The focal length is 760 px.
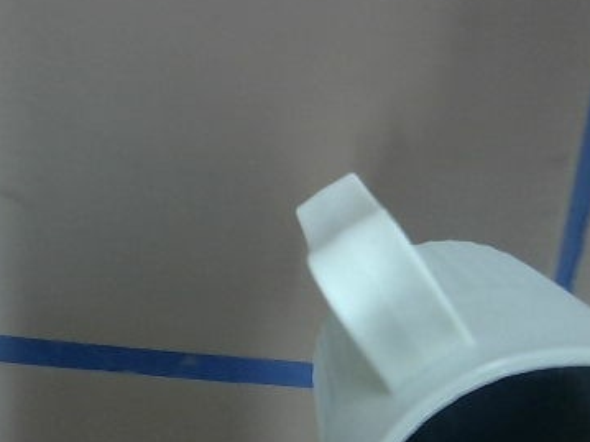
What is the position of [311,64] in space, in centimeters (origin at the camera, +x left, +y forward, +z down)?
(-0.6, 26.2, -5.4)

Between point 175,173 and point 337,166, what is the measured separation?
0.057 meters

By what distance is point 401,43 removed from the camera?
264 mm

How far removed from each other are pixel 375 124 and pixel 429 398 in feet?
0.493

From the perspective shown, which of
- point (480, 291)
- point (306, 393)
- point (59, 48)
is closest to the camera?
point (480, 291)

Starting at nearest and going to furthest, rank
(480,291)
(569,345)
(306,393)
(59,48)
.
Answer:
(569,345)
(480,291)
(59,48)
(306,393)

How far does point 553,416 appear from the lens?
0.705ft

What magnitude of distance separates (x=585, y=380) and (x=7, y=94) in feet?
0.653

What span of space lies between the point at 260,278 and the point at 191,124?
59mm

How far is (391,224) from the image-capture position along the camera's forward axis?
147 mm

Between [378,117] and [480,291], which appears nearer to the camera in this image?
[480,291]

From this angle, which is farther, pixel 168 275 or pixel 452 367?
pixel 168 275

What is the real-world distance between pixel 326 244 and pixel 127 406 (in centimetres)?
15.1

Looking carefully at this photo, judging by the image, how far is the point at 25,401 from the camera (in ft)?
0.869

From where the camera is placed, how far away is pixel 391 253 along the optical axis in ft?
0.472

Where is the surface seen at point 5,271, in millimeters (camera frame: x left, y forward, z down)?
(99, 259, 18)

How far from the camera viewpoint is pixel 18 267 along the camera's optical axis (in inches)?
10.21

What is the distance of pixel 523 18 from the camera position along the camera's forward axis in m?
0.268

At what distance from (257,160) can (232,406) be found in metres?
0.089

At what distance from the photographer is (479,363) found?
0.430ft

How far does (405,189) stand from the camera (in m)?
0.271

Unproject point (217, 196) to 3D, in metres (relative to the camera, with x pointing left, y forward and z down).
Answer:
(0.027, 0.264, -0.009)
